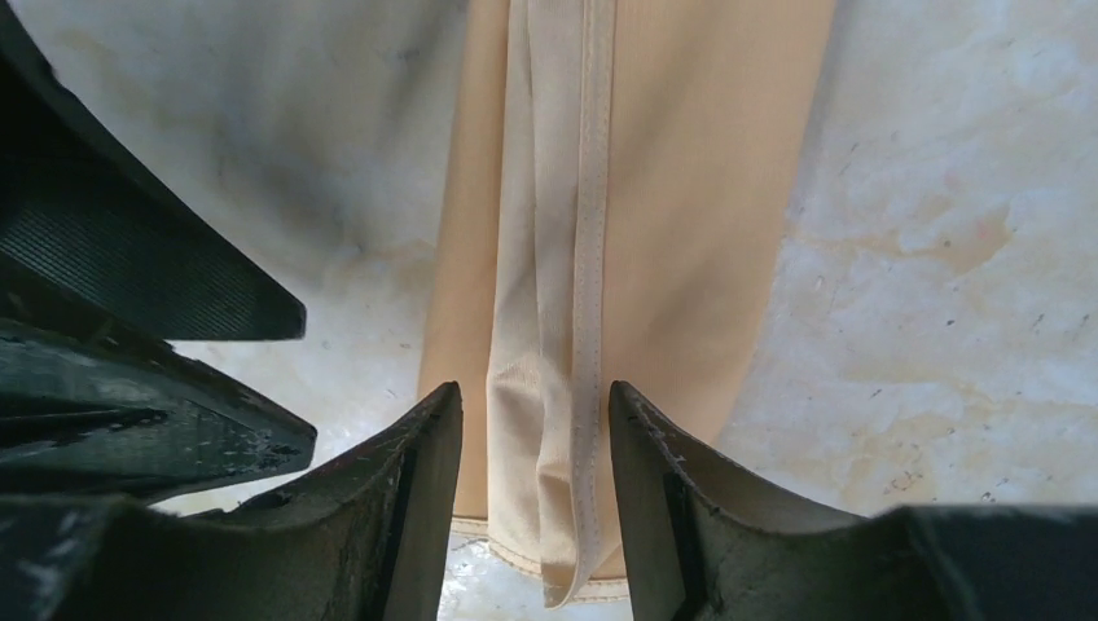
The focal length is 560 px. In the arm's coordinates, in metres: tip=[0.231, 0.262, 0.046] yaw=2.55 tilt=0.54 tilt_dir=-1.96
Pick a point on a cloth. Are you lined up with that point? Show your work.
Cloth: at (635, 100)
Spot straight below the gripper: (538, 377)
Gap right in the picture ≈ 0.022 m
Gap up in the picture ≈ 0.073 m
Picture right, in the arm's axes = (cos(yaw), sin(yaw)) = (cos(2.55), sin(2.55)) = (-0.830, 0.558)
Picture up, in the arm's axes = (-sin(yaw), cos(yaw)) = (-0.558, -0.830)
Move = gap right * picture right + gap up * picture up = 0.022 * (-0.830, 0.558) + 0.073 * (-0.558, -0.830) = (-0.059, -0.048) m
Target = tip + move = (0.231, 0.262) + (-0.059, -0.048) = (0.172, 0.214) m
Distance to move = sqrt((-0.059)^2 + (-0.048)^2) = 0.076 m
Lined up (within 0.02 m)? 0.076 >= 0.02, so no
